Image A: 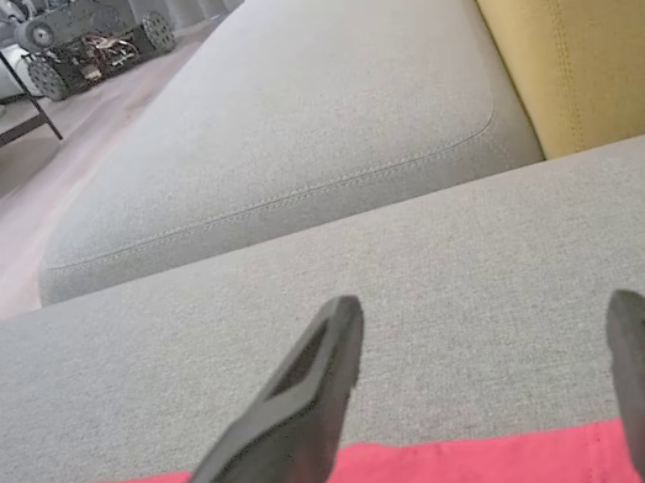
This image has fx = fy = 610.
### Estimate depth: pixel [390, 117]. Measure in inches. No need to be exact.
26

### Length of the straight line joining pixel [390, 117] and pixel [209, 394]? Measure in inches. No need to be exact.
16

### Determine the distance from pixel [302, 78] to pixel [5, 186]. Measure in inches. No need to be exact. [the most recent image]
75

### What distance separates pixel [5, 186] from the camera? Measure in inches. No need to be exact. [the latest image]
95

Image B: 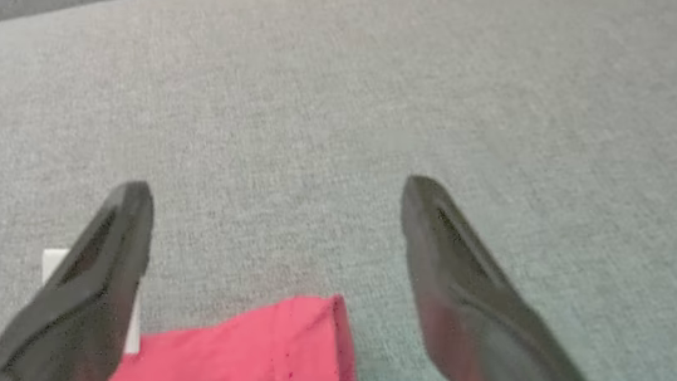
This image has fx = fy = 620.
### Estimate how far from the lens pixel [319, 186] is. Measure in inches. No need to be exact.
9

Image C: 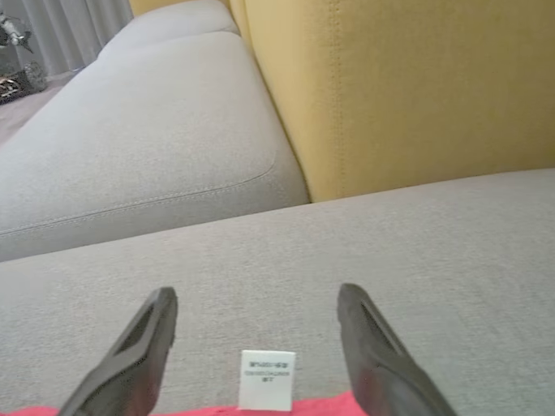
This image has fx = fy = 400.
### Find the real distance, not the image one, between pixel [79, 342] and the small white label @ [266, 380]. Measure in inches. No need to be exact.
5

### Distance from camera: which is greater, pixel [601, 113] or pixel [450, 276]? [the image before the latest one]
pixel [601, 113]

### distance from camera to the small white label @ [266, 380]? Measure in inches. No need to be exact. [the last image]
8

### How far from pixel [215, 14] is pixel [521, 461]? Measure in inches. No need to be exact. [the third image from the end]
154

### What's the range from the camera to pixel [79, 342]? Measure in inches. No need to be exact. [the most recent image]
10

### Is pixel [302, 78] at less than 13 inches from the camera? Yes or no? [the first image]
No

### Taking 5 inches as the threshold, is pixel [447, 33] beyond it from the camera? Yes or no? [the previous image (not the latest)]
Yes

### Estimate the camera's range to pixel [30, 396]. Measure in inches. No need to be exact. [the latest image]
8

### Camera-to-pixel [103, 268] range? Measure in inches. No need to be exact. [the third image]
13

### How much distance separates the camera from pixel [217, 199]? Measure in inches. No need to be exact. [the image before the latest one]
9

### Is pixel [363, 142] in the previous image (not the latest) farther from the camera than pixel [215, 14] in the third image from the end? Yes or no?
No

